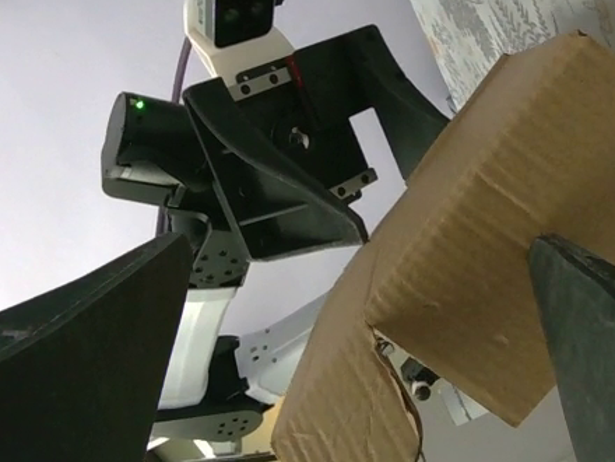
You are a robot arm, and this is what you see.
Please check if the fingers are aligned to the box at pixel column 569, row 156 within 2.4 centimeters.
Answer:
Nope.
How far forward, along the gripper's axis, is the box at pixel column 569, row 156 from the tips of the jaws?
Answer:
0.6 inches.
